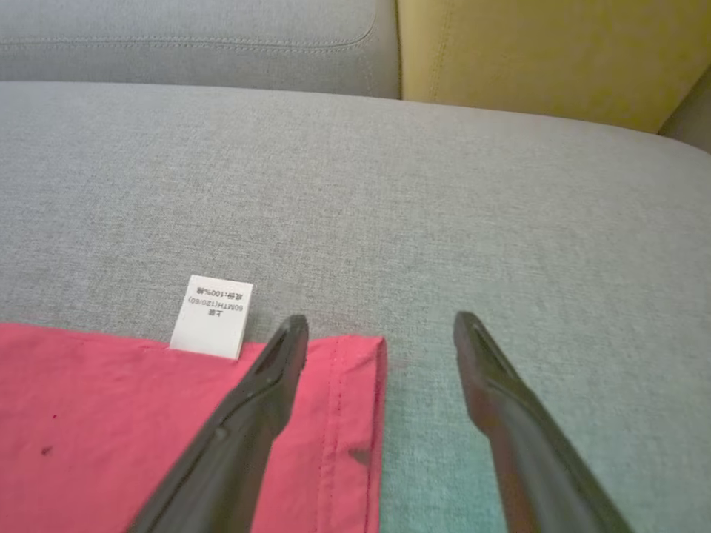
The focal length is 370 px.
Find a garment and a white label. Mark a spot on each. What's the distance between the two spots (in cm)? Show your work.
Garment: at (87, 414), depth ≈ 13.2 cm
White label: at (212, 316), depth ≈ 15.2 cm
Difference across the image ≈ 5.2 cm
Depth difference = 15.2 − 13.2 = 2.0 cm
Distance = √(difference across the image² + depth difference²) = √(5.2² + 2.0²) = 5.6 cm
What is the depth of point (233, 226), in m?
0.19
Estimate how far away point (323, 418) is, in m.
0.14
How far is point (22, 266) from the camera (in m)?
0.17
